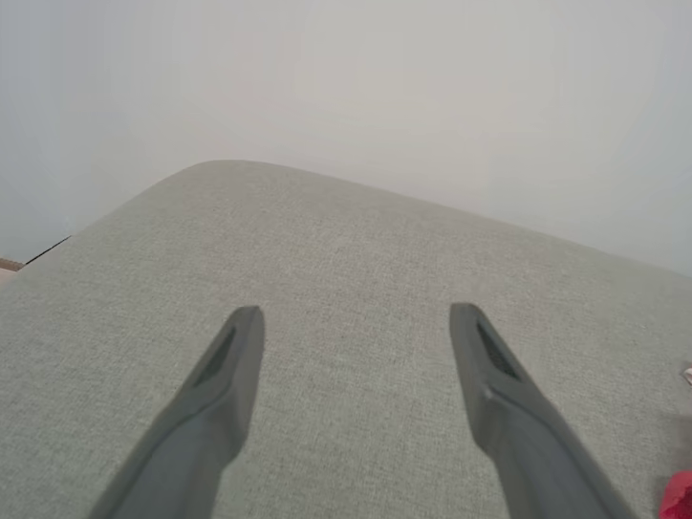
In this photo, of the surface at <527, 340> and the surface at <341, 413>, the one closer to the camera is the surface at <341, 413>.
The straight-line distance between the surface at <603, 489> and the surface at <527, 340> is 26.3 centimetres.
Depth-wise, of the surface at <331, 395> and the surface at <659, 328>, the nearer is the surface at <331, 395>.
From the viewpoint of this photo, the surface at <595, 0> is 53.1 centimetres away.
How much farther the surface at <332, 163> is than the surface at <603, 489> from the camera: 65.5 centimetres.
